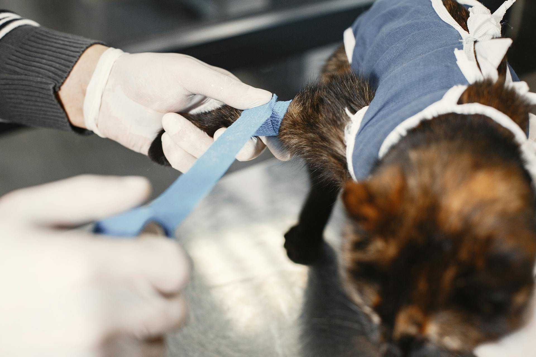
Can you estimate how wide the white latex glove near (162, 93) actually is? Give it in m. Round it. 0.09 metres, roughly.
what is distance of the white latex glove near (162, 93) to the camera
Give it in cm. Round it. I'd say 43 centimetres.
